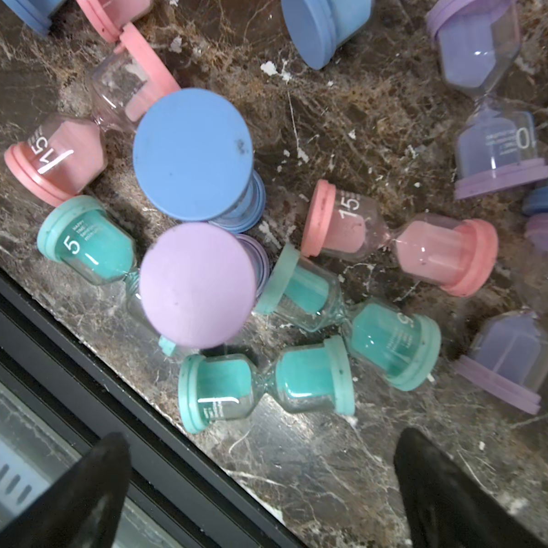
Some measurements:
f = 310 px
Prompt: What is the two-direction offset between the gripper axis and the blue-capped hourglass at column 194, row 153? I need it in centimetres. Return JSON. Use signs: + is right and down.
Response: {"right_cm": -2.5, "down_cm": -7.4}

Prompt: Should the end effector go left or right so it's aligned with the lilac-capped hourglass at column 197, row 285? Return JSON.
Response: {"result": "left"}

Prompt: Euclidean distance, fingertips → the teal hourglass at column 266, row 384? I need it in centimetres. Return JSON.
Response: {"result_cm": 9.4}

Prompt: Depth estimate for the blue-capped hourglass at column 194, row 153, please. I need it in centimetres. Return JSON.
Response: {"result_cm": 10.8}

